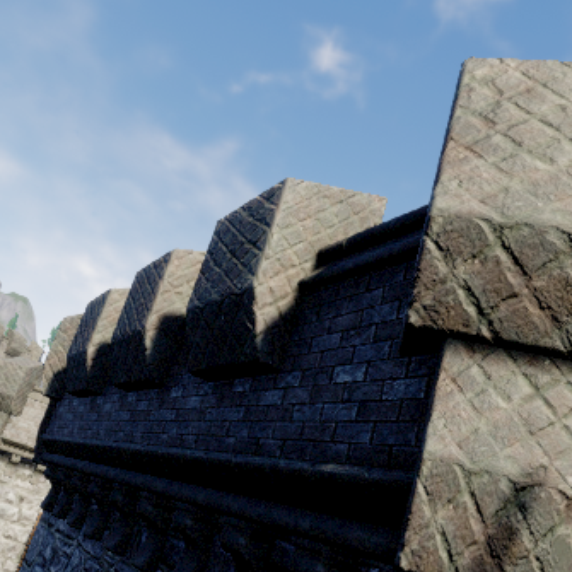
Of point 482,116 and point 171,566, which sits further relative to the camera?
point 171,566

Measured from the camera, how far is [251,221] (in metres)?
5.54

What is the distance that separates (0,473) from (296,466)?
18820 mm

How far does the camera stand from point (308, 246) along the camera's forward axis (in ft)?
17.4

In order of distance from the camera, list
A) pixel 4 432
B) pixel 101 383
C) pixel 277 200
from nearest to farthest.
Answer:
pixel 277 200, pixel 101 383, pixel 4 432

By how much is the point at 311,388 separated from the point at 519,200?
78.1 inches

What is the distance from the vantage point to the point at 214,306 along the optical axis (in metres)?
5.38

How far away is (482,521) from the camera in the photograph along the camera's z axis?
2.87 meters

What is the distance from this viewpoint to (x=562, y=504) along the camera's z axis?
283cm

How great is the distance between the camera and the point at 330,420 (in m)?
3.98

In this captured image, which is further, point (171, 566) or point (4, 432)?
point (4, 432)

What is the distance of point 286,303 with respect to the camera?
500 centimetres

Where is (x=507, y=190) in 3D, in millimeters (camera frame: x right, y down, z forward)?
(1220, -507, 3329)

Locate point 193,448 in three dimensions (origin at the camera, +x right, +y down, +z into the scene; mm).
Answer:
(-962, 1683, 5394)

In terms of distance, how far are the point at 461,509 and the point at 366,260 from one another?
82.7 inches

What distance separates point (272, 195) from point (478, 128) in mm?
2267

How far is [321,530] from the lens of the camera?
360 centimetres

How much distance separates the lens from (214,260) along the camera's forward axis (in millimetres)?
5869

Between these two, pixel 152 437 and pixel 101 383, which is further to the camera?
pixel 101 383

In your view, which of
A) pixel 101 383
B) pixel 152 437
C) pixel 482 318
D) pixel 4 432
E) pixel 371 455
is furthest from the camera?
pixel 4 432

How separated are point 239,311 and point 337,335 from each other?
101cm

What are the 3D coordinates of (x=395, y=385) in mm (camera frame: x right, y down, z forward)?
(706, 675, 3669)

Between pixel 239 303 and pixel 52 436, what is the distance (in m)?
7.04
